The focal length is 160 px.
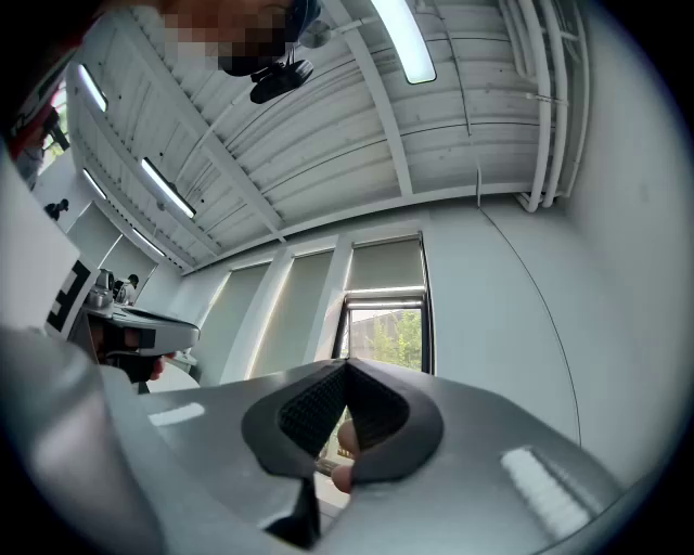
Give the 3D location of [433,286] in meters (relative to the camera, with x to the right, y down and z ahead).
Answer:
(0.568, 0.060, 0.997)

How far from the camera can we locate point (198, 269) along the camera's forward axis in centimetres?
380.9

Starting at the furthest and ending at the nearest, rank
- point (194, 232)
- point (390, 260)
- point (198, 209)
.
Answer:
point (194, 232), point (198, 209), point (390, 260)

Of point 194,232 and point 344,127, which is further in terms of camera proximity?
point 194,232

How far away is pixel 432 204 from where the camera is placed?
1.47 m

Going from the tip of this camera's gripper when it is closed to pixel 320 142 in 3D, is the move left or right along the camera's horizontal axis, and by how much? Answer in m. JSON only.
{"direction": "left", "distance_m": 0.230}

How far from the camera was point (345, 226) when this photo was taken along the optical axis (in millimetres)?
1797

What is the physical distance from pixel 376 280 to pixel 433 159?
1.21 metres

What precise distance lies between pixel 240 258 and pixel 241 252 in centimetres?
20.8

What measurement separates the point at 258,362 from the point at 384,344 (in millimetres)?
1254

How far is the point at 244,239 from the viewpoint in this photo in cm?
255.4

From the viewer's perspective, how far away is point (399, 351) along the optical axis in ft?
4.28

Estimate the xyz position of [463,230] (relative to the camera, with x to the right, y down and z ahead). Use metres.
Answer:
(0.958, -0.386, 1.149)

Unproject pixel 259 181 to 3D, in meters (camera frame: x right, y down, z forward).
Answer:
(-1.036, -1.155, 1.681)

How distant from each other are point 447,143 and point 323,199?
4.436ft

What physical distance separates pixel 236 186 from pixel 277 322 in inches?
63.99

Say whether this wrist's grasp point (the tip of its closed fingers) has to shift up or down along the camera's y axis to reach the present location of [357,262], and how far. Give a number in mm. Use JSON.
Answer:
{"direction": "up", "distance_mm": 205}

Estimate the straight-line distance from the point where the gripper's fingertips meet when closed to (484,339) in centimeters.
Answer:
98.8

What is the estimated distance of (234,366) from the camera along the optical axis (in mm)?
1341

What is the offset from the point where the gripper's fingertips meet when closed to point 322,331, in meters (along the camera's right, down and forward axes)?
(-0.163, 0.336, 1.046)

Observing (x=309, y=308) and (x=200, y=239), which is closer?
(x=309, y=308)

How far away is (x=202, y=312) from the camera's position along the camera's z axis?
2.46 m

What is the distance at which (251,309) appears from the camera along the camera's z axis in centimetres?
169.8

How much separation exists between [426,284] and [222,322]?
273.5cm

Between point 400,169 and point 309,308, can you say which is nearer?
point 400,169

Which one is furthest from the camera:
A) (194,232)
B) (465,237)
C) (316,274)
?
(194,232)

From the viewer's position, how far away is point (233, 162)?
1455mm
